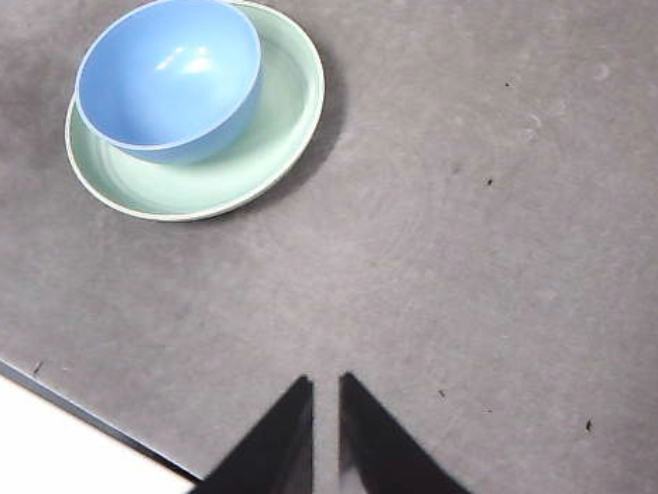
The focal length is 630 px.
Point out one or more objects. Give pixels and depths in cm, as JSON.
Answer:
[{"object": "plate", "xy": [271, 140], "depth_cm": 46.2}, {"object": "bowl", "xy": [168, 74], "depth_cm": 49.1}]

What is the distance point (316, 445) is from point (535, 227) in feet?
0.64

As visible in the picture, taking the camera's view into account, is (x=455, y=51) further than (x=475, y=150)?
Yes

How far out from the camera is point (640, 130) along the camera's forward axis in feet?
1.41

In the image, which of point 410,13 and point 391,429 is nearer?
point 391,429

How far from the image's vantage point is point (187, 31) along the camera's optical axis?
0.48 meters

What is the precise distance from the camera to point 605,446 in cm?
35.4

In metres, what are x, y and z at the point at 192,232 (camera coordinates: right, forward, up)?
(-0.097, 0.452, 0.011)

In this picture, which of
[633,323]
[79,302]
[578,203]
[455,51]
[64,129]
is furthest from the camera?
[64,129]

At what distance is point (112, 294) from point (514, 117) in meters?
0.31

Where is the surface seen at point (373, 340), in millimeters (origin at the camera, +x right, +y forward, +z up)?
(28, 397, -59)

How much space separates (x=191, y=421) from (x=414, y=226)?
190 millimetres

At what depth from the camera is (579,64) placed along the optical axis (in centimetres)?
46.0

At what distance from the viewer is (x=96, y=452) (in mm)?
397

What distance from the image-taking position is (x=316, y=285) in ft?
1.37

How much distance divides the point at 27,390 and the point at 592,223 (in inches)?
15.14

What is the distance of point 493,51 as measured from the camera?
0.48m

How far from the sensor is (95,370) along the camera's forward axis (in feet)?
1.38
